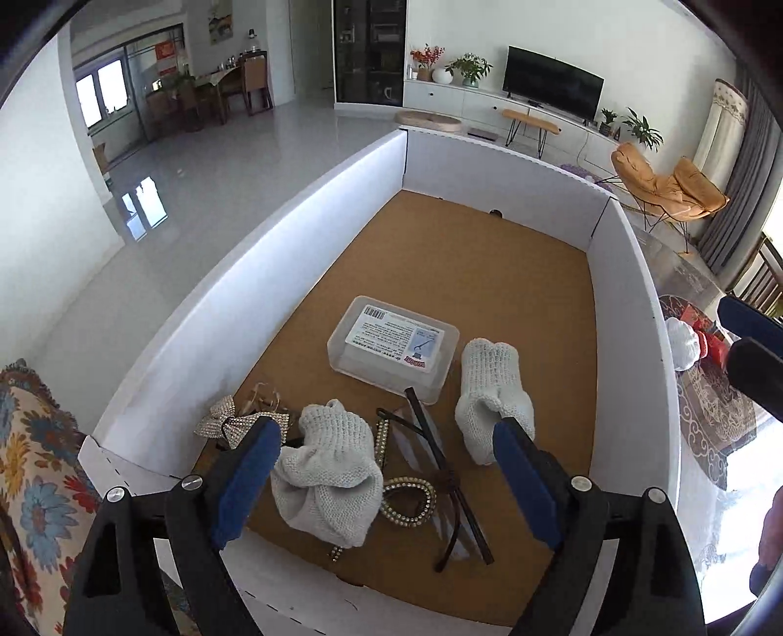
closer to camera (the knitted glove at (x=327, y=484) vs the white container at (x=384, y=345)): knitted glove
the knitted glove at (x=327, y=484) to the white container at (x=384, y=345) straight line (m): 0.114
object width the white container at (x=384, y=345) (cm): 6.5
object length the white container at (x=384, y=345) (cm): 9.2
